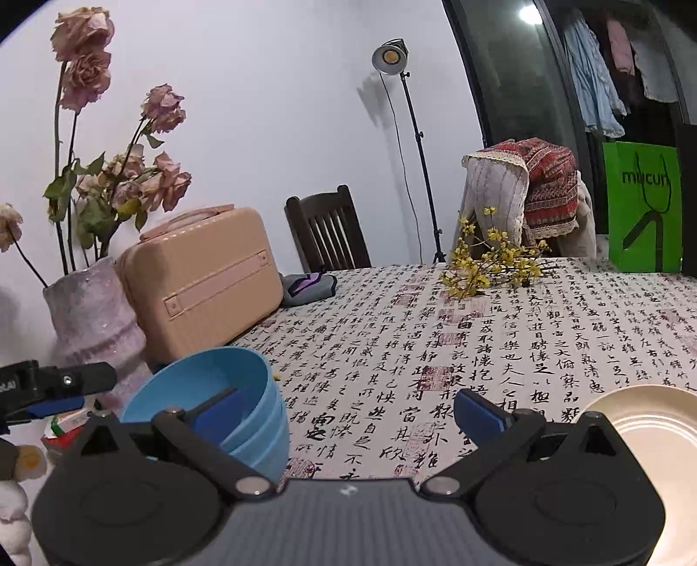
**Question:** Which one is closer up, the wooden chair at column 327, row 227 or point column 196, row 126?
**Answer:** point column 196, row 126

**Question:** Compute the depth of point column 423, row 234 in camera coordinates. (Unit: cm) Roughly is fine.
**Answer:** about 189 centimetres

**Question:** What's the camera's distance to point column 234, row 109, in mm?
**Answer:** about 788 millimetres

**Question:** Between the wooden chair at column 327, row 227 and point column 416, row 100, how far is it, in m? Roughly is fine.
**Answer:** about 1.09 metres

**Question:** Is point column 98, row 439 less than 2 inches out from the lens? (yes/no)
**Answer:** no

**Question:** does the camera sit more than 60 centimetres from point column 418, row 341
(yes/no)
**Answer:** no

